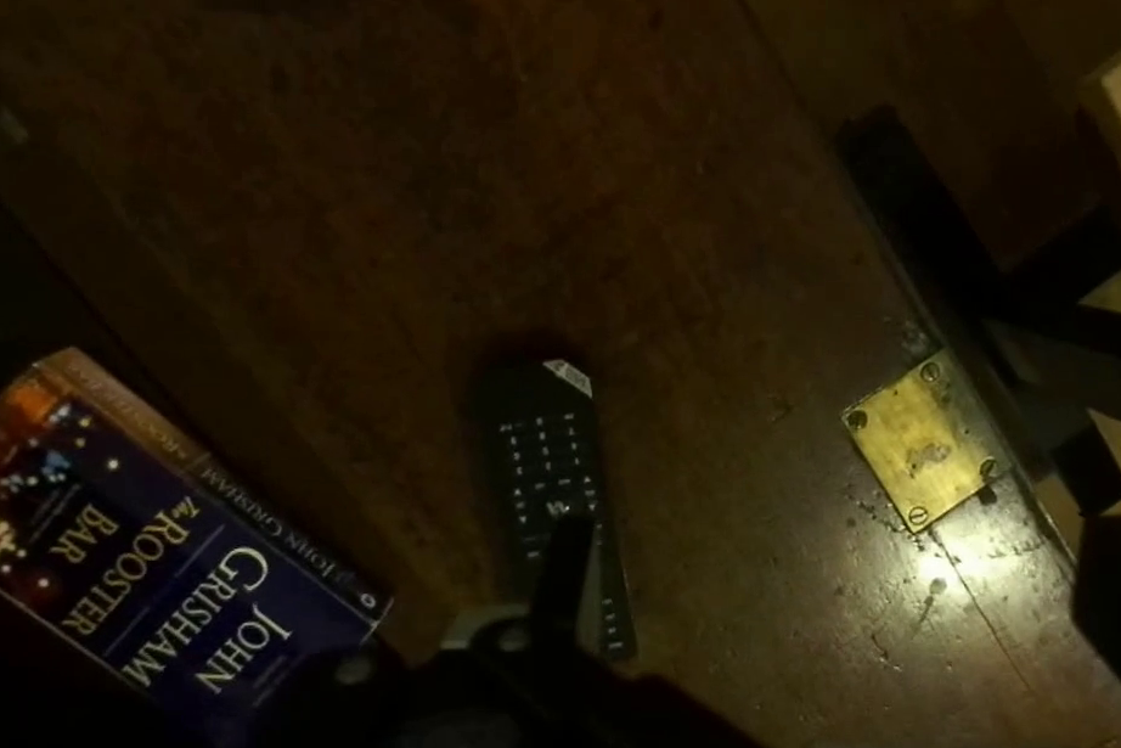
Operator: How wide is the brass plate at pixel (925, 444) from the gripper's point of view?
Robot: Approx. 6.6 centimetres
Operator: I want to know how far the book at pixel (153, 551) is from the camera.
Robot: Approx. 41.7 centimetres
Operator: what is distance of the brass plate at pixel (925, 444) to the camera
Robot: Approx. 47.3 centimetres
